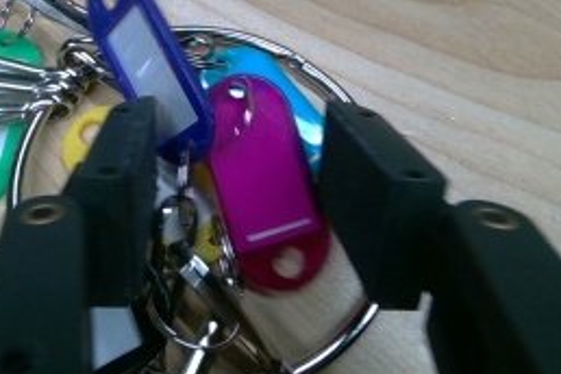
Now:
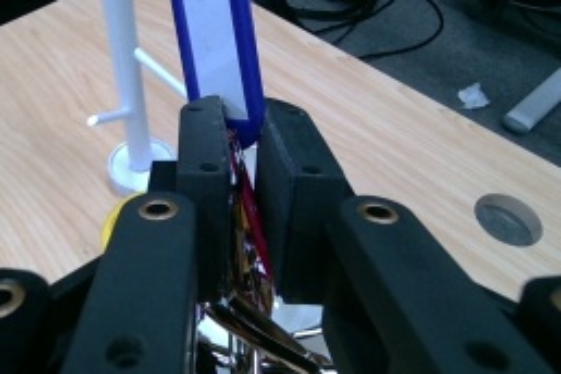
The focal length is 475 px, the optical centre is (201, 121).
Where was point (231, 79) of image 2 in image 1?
moved
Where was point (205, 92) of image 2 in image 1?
moved
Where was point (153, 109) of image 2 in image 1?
out of view
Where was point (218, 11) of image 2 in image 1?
moved
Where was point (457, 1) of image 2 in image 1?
out of view
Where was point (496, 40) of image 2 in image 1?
out of view
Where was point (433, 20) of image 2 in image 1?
out of view
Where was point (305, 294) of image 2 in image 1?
on the gripper
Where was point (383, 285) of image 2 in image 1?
on the gripper
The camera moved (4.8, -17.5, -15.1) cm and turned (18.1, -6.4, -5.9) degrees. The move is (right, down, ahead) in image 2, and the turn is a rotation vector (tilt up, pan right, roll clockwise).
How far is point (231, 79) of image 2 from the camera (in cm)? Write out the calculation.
Same point in image 1: it moved, so can't triangulate
Estimated depth ≈ 11.5 cm
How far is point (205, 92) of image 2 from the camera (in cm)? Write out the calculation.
Same point in image 1: it moved, so can't triangulate
Estimated depth ≈ 12.5 cm
